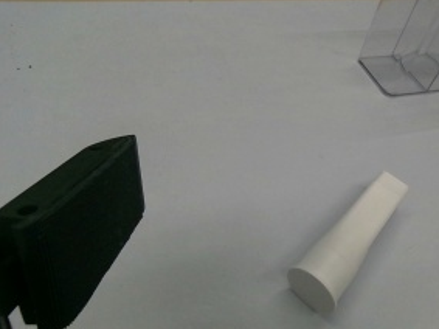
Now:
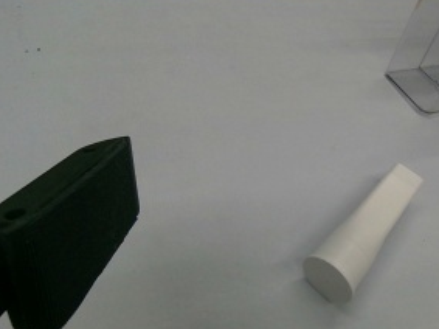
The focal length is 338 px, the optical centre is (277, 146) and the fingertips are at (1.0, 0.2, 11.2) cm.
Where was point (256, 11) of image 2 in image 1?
[247, 20]
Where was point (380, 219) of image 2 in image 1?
[364, 228]
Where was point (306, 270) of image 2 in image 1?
[291, 281]
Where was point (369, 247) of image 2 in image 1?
[353, 257]
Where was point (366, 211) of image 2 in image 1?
[350, 222]
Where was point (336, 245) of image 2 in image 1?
[320, 256]
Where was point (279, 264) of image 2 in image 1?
[266, 274]
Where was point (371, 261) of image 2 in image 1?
[355, 270]
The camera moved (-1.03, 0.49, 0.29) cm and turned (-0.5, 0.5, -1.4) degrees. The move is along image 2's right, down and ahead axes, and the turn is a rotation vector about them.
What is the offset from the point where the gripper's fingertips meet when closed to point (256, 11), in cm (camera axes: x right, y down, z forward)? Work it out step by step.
Match in image 1: (247, 20)
Lens distortion: small
Corrected for the turn = (247, 20) rotated by (0.5, -0.5, 1.4) degrees = (247, 16)
Disparity in x = 247 − 256 = -9 px, too small to triangulate
Depth by eye ≈ 33.8 cm
Right of the camera = (x − centre x) × depth ÷ focal length = (256 − 277) × 33.8 ÷ 338 = -2.1 cm
Down from the camera = (y − centre y) × depth ÷ focal length = (11 − 146) × 33.8 ÷ 338 = -13.5 cm
From the fingertips = (right, down, depth) − fingertips = (-2.1, -13.5, 33.8) − (1.0, 0.2, 11.2) = (-3.1, -13.7, 22.6) cm
Would closing now pinch that exact spot? no
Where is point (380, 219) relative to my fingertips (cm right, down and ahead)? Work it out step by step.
Match in image 1: (364, 228)
Lens distortion: small
Corrected for the turn = (364, 228) rotated by (0.5, -0.5, 1.4) degrees = (359, 227)
Disparity in x = 359 − 380 = -21 px
Pixels from centre = 359 − 277 = 82 px
Depth = (focal length × move right − pixels from centre × move ahead) ÷ disparity = (338 × (-1.03) − 82 × 0.29) ÷ (-21) = (-348.14 − 23.78) ÷ (-21) = -371.92 ÷ (-21) = 17.7 cm
Right of the camera = (x − centre x) × depth ÷ focal length = (380 − 277) × 17.7 ÷ 338 = 5.4 cm
Down from the camera = (y − centre y) × depth ÷ focal length = (219 − 146) × 17.7 ÷ 338 = 3.8 cm
From the fingertips = (right, down, depth) − fingertips = (5.4, 3.8, 17.7) − (1.0, 0.2, 11.2) = (4.4, 3.6, 6.5) cm
Would closing now pinch that exact spot? no
